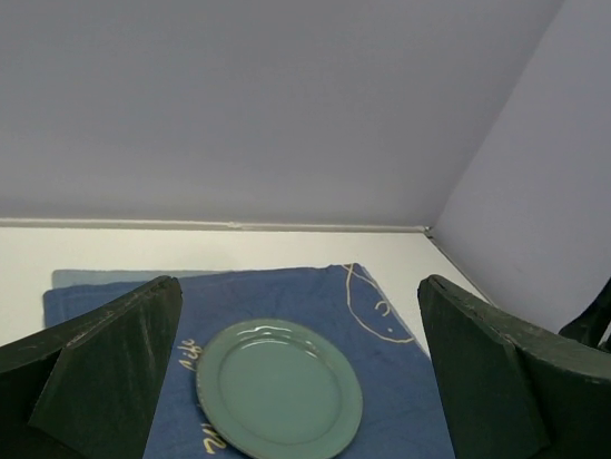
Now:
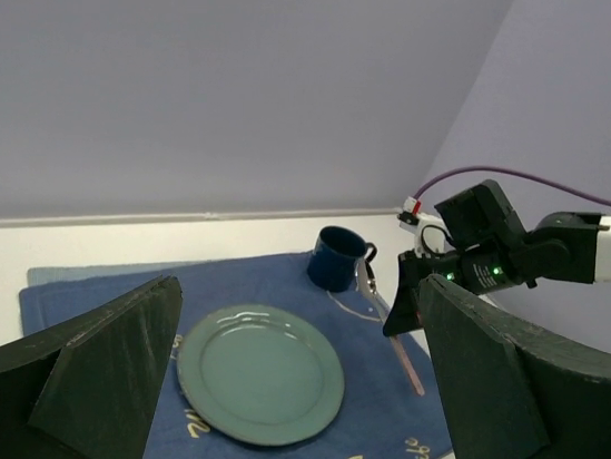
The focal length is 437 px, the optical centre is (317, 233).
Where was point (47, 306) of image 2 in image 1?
[70, 309]
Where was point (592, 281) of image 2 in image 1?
moved
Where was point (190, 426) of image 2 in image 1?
[207, 441]
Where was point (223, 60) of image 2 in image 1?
[256, 72]
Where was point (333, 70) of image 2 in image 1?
[364, 86]
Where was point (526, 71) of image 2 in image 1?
[561, 95]
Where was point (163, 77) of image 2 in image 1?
[196, 86]
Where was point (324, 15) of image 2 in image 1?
[359, 31]
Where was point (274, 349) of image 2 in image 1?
[292, 365]
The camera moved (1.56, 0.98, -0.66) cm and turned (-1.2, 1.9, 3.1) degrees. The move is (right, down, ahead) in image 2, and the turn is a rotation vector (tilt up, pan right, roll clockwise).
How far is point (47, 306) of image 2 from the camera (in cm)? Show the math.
In image 1: (70, 309)
Lens distortion: small
Without the rotation = (70, 309) rotated by (1.2, -1.9, -3.1) degrees = (56, 315)
Disparity in x = 56 - 47 = 9 px, too small to triangulate
Estimated depth ~ 54.9 cm
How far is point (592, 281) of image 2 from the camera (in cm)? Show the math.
In image 1: it moved, so can't triangulate
Estimated depth ~ 42.0 cm
